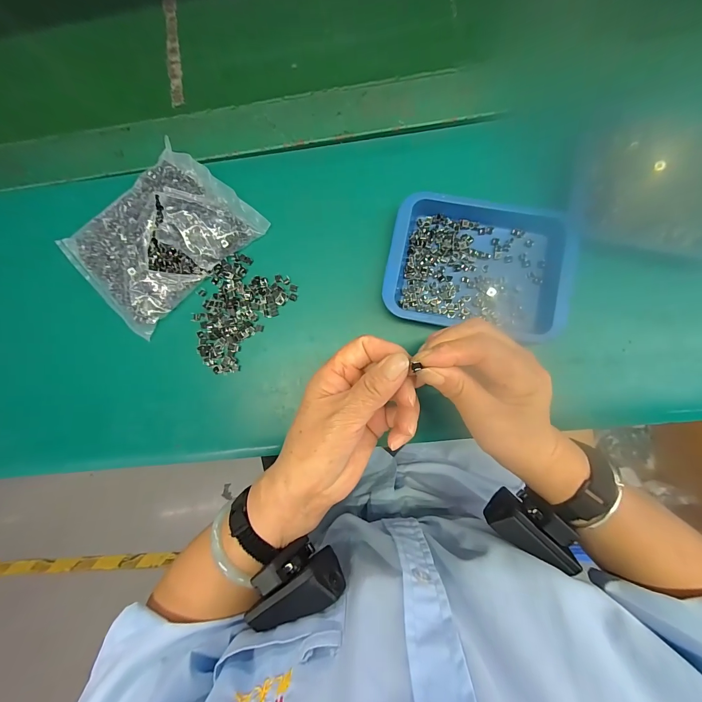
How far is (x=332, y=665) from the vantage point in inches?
7.12

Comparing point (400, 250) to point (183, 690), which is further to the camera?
point (400, 250)

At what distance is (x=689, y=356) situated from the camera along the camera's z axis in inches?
11.36

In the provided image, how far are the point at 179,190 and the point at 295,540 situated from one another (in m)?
0.328

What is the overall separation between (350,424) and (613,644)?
0.631 feet

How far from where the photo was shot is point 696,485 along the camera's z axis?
81.3cm

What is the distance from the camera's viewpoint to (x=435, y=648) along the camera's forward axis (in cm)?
17.3

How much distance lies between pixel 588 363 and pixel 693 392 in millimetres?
85

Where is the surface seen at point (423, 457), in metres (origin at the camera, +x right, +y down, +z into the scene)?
(0.104, 0.153, 0.473)

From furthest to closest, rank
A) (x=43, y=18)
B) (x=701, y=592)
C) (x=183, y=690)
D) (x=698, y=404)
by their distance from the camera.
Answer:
(x=43, y=18) → (x=698, y=404) → (x=701, y=592) → (x=183, y=690)

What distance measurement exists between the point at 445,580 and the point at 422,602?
0.101 ft

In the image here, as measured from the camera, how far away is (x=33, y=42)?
54.8 centimetres

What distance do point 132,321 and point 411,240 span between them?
0.284 metres

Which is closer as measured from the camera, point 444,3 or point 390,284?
point 390,284

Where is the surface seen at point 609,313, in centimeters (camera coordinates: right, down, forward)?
(24.5, -3.5, 31.0)

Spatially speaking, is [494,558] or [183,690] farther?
[494,558]

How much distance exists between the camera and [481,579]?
21.8 cm

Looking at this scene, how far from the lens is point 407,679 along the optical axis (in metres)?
0.163

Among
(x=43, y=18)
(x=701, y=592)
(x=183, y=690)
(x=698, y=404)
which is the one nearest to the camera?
(x=183, y=690)

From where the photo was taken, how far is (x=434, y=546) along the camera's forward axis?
254mm

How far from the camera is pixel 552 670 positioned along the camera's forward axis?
0.168m

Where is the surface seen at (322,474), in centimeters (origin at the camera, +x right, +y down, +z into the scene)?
(-1.8, 7.7, 20.4)
